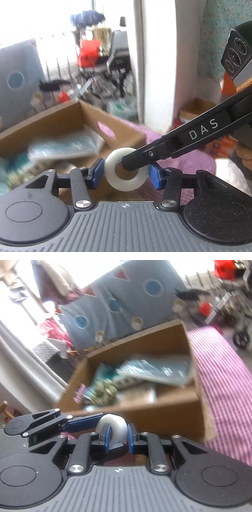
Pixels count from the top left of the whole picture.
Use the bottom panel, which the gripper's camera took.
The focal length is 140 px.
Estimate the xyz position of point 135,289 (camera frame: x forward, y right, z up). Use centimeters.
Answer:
(134.9, 12.1, 106.5)

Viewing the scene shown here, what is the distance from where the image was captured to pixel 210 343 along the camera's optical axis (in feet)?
1.306

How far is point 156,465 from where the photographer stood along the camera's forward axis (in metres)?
0.061

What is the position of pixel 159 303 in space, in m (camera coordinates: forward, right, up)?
(1.413, 0.378, 0.926)

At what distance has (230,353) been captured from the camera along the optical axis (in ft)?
1.067

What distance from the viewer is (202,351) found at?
0.391 meters

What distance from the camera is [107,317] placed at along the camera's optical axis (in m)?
1.628

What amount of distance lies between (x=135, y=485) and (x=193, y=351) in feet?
1.473

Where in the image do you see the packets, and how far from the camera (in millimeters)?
(151,370), 378 millimeters

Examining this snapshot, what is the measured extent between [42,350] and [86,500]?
158.7cm

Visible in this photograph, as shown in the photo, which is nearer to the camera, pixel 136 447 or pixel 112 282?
pixel 136 447

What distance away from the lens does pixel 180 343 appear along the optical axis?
38.7 cm

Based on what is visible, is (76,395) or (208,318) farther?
(208,318)

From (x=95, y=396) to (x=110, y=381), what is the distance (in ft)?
0.197

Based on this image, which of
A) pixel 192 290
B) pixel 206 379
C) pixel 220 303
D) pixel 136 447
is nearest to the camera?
pixel 136 447

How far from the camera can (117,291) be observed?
54.94 inches

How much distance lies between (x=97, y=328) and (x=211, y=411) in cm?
178.1

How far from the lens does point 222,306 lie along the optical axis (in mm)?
711
